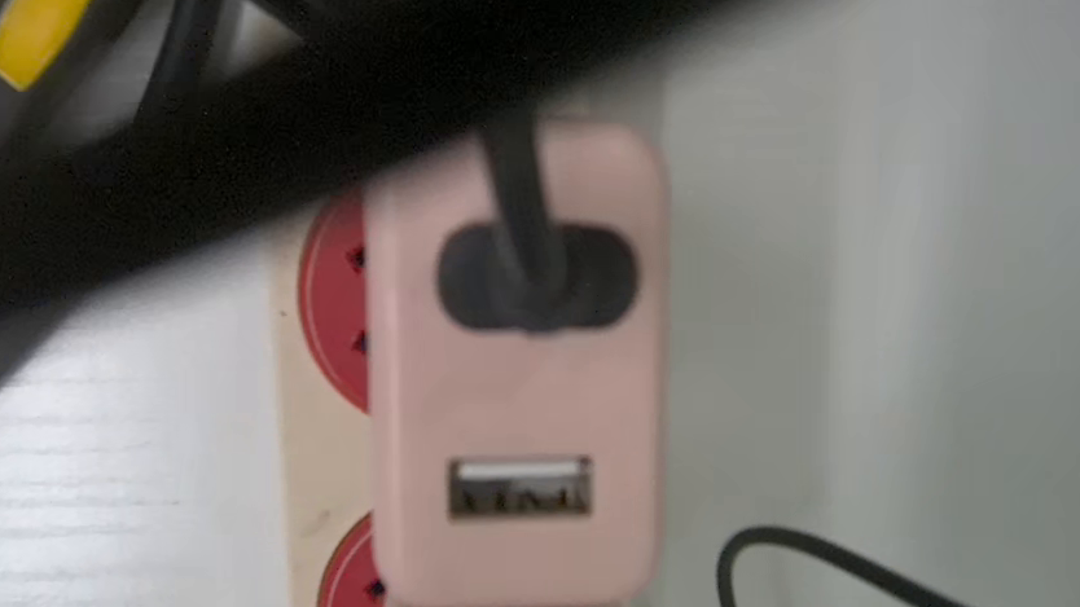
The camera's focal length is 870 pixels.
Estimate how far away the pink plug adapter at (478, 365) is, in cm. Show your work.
Real size ≈ 2.7 cm
Edges: (371, 368), (663, 362)
Size in the image = √((663 - 371)² + (368 - 362)²) = 292 px
Depth = focal length · real size / size in the image = 870 · 2.7 / 292 = 8.0 cm
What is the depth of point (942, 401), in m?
0.163
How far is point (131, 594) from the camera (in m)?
0.158
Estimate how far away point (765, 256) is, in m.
0.156
